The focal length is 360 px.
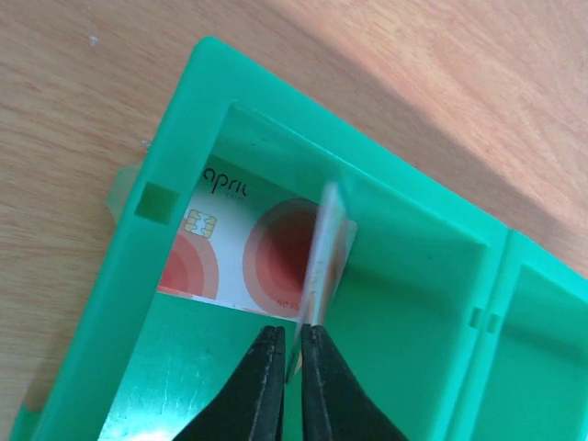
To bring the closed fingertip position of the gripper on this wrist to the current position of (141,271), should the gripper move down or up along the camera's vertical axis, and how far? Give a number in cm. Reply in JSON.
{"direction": "up", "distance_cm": 2.3}

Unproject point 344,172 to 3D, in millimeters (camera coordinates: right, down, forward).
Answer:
(15, -13, 101)

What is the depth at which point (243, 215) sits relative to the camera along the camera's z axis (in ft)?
0.49

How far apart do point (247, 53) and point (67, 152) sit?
82 millimetres

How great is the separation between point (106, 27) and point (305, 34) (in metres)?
0.09

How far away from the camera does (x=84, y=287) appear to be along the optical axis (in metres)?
0.13

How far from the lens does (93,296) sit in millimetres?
69

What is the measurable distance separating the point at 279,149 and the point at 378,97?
115 millimetres

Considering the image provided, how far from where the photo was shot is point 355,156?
94 millimetres

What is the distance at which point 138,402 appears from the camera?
145mm

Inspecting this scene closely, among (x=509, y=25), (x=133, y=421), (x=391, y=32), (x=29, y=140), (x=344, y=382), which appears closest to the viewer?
(x=344, y=382)

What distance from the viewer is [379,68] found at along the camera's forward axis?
192 mm

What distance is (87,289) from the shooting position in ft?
0.44

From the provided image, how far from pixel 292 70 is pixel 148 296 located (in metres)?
0.13

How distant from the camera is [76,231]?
130mm

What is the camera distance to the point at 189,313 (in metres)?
0.15

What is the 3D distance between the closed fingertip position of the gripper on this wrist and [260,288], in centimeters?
6.4

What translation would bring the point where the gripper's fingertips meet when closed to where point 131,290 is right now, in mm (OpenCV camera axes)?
(-32, -19, -24)

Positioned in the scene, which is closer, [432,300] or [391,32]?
[432,300]

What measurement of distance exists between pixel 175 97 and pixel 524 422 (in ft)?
0.79

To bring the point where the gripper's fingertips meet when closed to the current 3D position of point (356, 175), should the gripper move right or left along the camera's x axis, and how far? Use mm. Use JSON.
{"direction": "right", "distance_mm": 17}

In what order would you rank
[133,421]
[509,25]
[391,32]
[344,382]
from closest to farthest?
[344,382] → [133,421] → [391,32] → [509,25]

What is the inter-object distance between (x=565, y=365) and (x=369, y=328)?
0.413ft

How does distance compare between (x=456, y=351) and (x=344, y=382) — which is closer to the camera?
(x=344, y=382)

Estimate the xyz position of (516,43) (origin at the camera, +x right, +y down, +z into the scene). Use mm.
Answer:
(159, -123, 251)

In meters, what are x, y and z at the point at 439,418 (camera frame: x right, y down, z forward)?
(0.050, 0.067, 0.119)

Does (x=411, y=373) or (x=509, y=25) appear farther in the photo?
(x=509, y=25)
